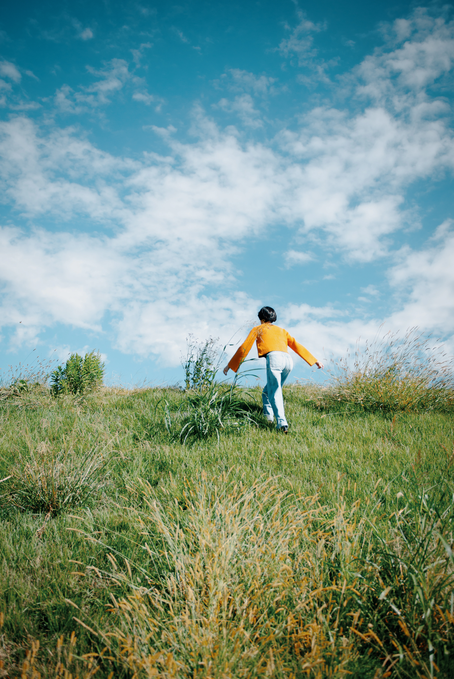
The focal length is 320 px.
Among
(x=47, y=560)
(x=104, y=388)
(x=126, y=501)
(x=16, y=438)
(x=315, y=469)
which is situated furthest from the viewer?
(x=104, y=388)

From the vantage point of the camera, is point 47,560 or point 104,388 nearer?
point 47,560

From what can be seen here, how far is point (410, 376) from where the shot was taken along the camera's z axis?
742cm

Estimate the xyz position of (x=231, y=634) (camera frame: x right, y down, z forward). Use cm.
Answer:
(2, 131, 142)

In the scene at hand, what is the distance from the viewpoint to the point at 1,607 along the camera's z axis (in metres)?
1.77

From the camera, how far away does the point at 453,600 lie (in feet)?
4.58

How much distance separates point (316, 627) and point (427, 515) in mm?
1085

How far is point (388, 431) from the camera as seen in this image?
15.7ft

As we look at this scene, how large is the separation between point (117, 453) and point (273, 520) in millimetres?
2327

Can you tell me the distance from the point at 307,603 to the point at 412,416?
517 cm

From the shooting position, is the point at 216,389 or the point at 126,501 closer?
the point at 126,501

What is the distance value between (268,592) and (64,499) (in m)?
2.03

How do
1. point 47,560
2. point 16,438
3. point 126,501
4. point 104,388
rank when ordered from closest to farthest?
point 47,560 < point 126,501 < point 16,438 < point 104,388

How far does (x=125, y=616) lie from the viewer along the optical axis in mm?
1497

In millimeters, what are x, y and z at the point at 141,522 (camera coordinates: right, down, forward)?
(-575, 1225, 2139)

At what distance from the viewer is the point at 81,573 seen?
1597mm

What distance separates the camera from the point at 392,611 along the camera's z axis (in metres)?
1.60

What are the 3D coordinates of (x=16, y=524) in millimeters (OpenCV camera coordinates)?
(-1698, 1493, 2582)

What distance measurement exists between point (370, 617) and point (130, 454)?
9.33ft

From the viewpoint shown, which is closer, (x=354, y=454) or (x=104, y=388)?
(x=354, y=454)

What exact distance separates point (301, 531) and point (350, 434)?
282 centimetres

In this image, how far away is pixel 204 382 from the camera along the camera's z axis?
826 cm

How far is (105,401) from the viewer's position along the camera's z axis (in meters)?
6.87
